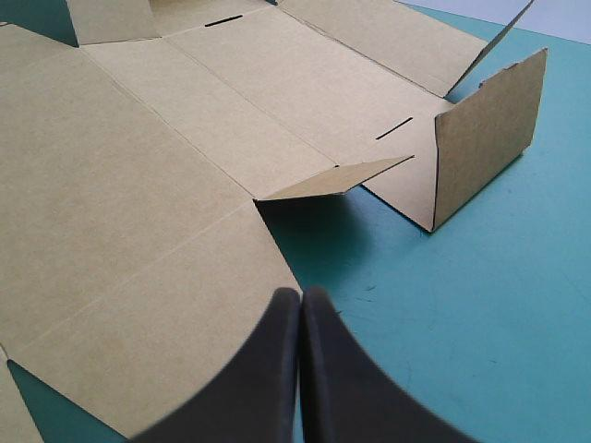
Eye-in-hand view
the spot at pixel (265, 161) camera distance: 40.3 centimeters.
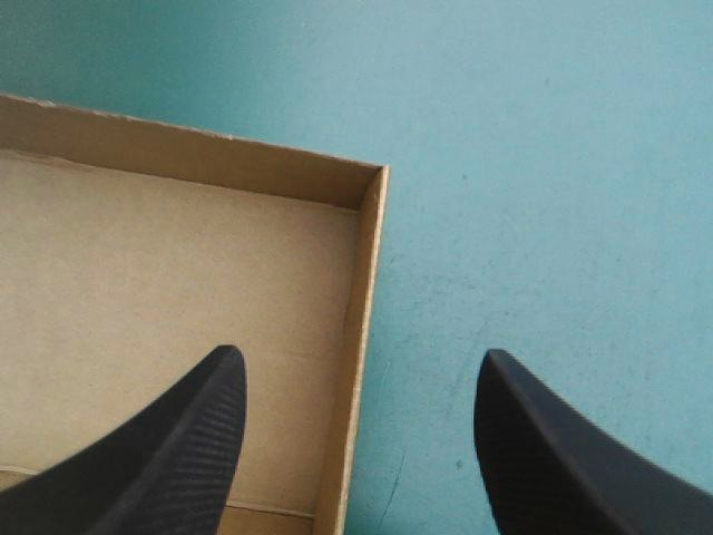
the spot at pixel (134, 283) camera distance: 32.0 centimeters.
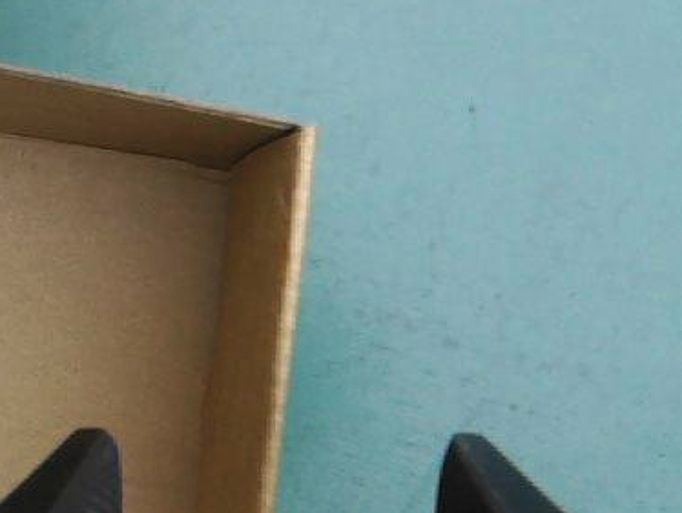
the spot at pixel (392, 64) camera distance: 26.4 centimeters.
